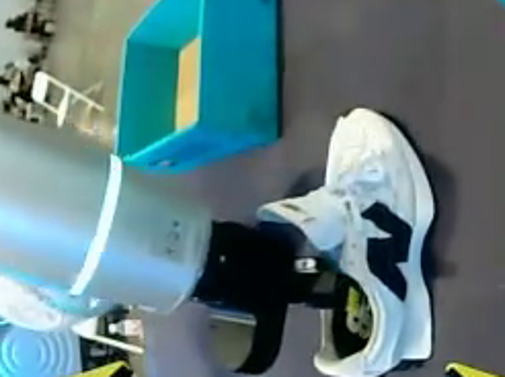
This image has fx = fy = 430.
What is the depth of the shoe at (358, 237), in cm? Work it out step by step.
True size ≈ 22.5 cm
Edges: (329, 156), (404, 360)
Apparent size = √((404 - 329)² + (360 - 156)²) = 217 px
Distance from the camera = focal length × true size / apparent size = 430 × 22.5 / 217 = 44.6 cm
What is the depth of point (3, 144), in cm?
20.7
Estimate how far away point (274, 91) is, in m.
0.642
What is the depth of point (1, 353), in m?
2.648
